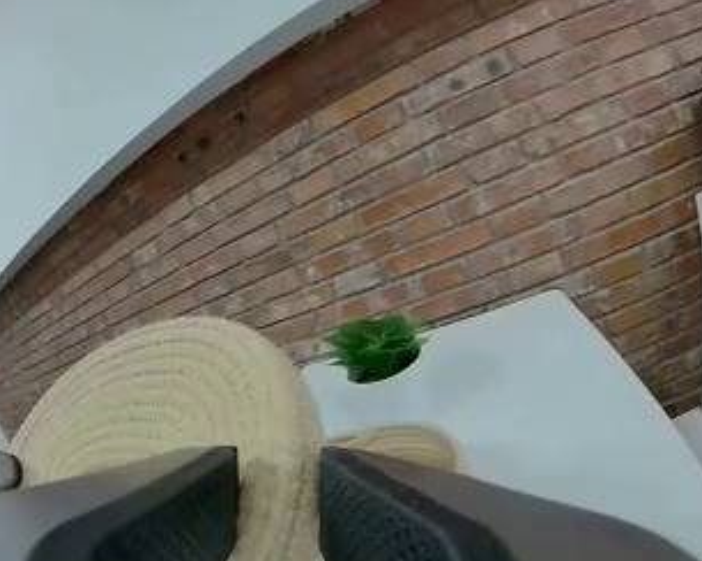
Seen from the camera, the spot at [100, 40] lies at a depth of 0.618 m.
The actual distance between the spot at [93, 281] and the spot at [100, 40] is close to 0.777 m.
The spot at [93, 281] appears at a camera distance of 0.993 m.
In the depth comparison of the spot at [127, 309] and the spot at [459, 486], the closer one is the spot at [459, 486].
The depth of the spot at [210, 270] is 0.881 m.
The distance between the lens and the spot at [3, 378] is 1.377 m.
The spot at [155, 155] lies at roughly 0.829 m from the camera.
